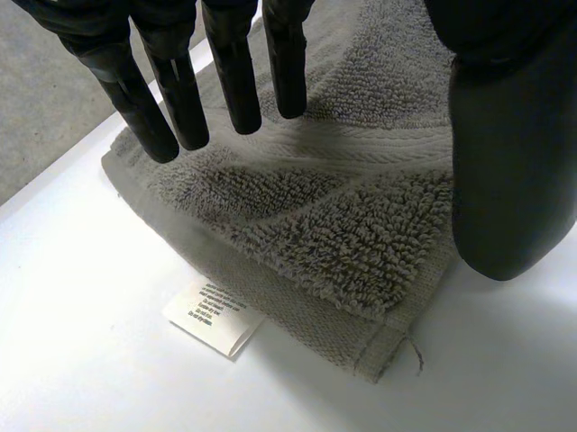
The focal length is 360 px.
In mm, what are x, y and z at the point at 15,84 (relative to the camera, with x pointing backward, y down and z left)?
(-560, -216, 437)

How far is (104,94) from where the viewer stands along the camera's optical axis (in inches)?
25.02

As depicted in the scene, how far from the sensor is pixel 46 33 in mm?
567

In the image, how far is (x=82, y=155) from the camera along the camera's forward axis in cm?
52.0

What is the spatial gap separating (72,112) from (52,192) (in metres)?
0.26

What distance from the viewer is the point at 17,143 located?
580 mm

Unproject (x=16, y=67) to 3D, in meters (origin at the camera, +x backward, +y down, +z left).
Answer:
(-0.556, -0.240, 0.432)

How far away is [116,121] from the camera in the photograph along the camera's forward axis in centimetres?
56.2

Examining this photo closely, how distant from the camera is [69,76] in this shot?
0.60 m

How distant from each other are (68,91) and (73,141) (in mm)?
85

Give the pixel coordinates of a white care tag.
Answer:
[215,318]

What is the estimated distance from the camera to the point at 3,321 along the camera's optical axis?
26.9 centimetres

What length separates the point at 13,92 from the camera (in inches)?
22.09
